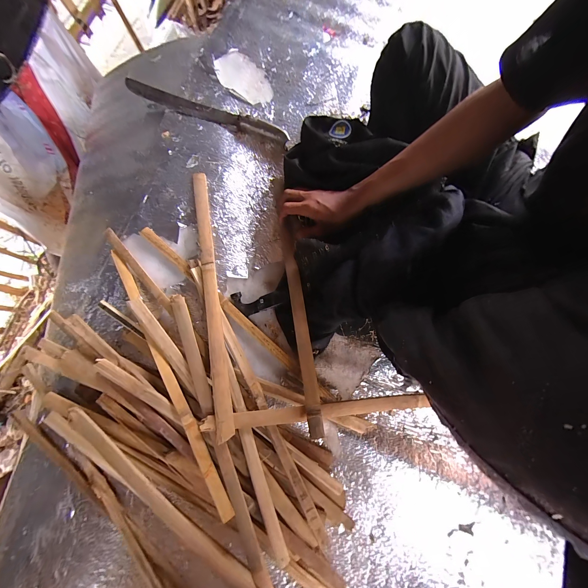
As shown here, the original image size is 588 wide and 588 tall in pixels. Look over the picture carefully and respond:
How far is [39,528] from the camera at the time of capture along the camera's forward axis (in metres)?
0.401

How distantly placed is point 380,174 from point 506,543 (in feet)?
2.190

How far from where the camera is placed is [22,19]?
2.116 ft

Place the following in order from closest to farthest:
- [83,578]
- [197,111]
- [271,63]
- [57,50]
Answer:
[83,578] → [197,111] → [271,63] → [57,50]

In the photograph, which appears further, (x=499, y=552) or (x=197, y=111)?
(x=197, y=111)

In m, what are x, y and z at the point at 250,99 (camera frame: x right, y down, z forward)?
(-0.109, -0.487, 0.617)

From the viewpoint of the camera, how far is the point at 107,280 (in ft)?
1.571

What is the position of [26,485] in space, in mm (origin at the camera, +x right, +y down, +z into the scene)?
(-449, 322, 414)

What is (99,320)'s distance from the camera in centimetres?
46.7

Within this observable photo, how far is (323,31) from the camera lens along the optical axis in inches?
27.38

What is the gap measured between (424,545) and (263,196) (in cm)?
73.2

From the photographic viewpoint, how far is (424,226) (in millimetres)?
363

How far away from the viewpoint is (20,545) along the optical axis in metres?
0.395

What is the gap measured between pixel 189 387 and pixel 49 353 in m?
0.251

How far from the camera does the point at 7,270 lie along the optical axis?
1.068 meters

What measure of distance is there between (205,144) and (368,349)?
0.571m

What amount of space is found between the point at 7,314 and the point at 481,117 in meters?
1.751

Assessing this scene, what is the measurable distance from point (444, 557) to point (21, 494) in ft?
2.362

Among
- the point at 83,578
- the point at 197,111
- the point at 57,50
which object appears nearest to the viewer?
the point at 83,578

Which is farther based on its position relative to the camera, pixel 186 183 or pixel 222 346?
pixel 186 183

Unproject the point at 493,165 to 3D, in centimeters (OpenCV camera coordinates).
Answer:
(34.6, -22.3, 42.7)

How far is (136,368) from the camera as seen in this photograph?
1.388 feet

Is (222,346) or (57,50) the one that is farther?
(57,50)
